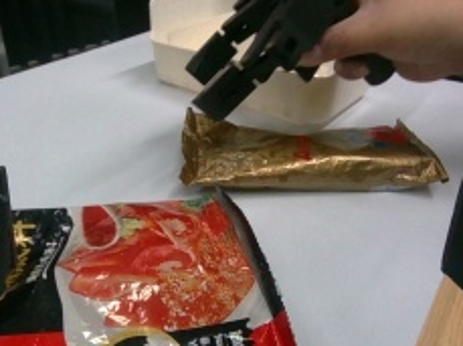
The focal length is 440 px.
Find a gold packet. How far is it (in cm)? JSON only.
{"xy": [306, 156], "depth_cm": 31.4}
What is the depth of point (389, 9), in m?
0.27
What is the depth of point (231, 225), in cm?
23.4
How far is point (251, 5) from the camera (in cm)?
31.6
